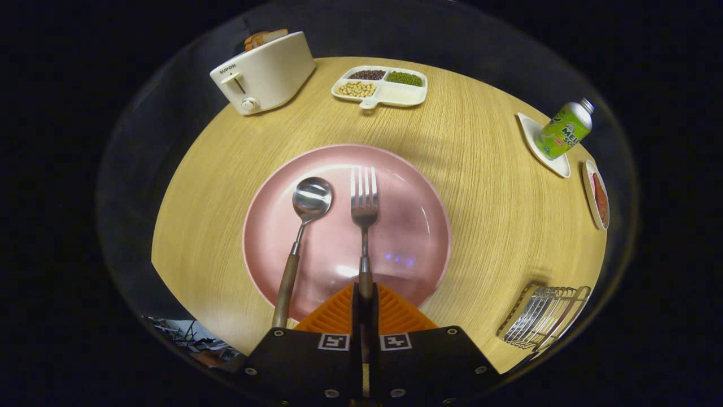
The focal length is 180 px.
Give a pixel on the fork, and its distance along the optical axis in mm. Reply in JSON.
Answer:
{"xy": [364, 210], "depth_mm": 188}

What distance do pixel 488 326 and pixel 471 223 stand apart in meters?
0.164

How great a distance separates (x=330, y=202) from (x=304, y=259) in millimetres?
76

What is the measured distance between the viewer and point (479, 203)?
0.664 feet

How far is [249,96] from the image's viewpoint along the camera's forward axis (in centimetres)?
20.9

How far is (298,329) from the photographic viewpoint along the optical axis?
0.075 m

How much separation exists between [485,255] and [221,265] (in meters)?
0.350

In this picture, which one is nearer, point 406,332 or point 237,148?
point 406,332

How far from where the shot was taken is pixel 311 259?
0.186 m

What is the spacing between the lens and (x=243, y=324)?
0.548 feet

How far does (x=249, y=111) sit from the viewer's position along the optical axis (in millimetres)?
246

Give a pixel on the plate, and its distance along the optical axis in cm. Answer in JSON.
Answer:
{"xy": [418, 226], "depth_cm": 18.4}

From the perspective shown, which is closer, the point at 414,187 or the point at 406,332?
the point at 406,332

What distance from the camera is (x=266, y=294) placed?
0.149 metres

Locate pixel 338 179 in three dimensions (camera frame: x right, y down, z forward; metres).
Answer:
(-0.033, -0.041, 0.208)

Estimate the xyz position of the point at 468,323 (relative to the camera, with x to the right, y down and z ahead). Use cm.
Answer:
(12.3, 15.6, 15.8)

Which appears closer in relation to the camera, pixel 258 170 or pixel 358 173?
pixel 358 173

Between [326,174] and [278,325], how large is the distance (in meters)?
0.189

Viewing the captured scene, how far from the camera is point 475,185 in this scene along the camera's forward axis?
8.27 inches
